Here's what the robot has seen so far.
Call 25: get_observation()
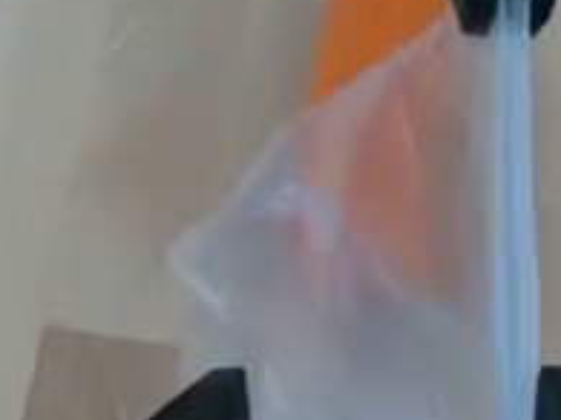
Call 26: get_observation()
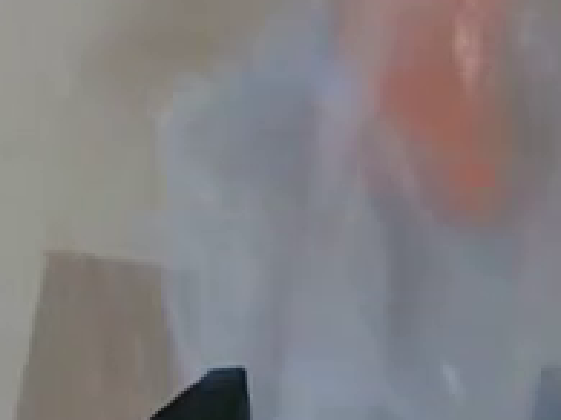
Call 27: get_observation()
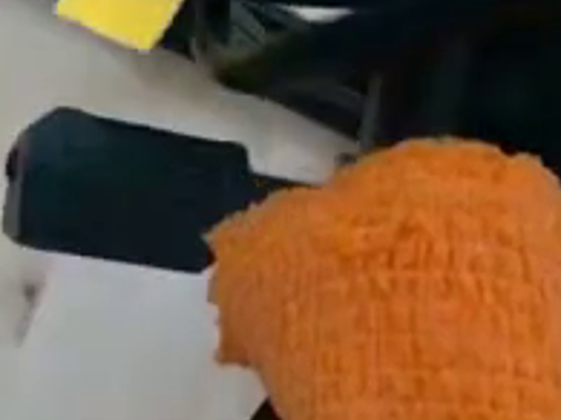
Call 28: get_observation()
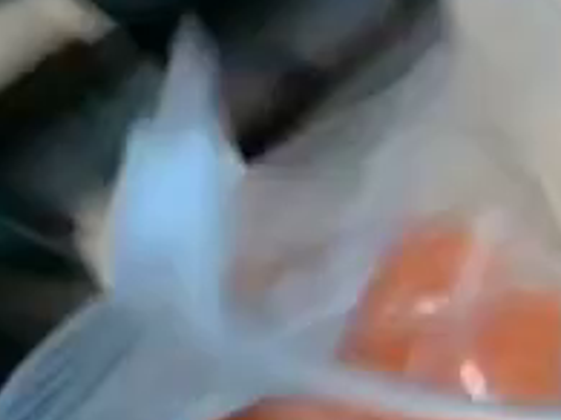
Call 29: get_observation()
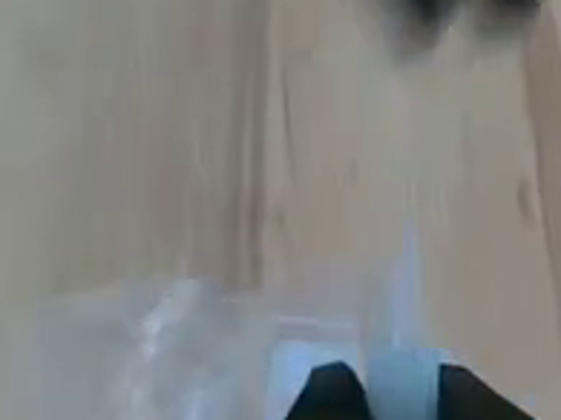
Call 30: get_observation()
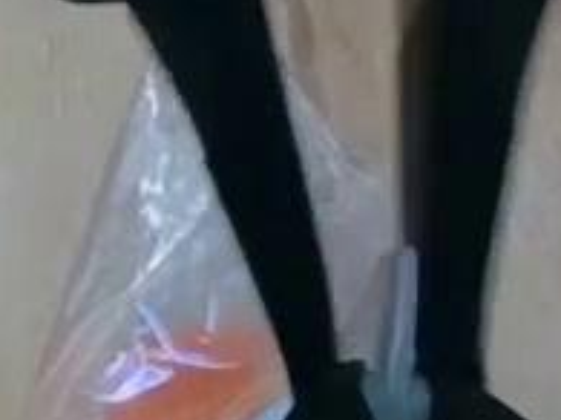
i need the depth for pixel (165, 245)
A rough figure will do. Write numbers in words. Thirty centimetres
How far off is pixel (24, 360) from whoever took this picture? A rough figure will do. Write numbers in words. Twenty-seven centimetres
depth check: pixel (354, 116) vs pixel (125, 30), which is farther Pixel (125, 30)
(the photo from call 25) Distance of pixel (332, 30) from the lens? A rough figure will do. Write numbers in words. Thirty-one centimetres
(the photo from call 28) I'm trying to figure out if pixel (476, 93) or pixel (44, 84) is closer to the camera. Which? Pixel (44, 84)
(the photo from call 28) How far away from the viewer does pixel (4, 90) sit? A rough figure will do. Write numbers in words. Eleven centimetres
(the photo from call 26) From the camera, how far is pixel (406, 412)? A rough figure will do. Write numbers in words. Twenty-five centimetres
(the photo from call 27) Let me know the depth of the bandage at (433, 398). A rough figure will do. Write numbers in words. Eight centimetres
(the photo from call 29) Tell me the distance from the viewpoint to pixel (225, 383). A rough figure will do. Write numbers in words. Twenty-seven centimetres
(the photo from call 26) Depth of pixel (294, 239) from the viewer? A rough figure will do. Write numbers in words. Twenty-six centimetres
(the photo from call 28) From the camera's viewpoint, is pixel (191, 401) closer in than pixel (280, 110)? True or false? True
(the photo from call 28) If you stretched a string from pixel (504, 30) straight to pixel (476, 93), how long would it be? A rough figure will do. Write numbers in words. Three centimetres
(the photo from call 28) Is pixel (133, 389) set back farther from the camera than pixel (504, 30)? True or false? False
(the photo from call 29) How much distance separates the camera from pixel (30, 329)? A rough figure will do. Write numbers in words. Twenty-seven centimetres
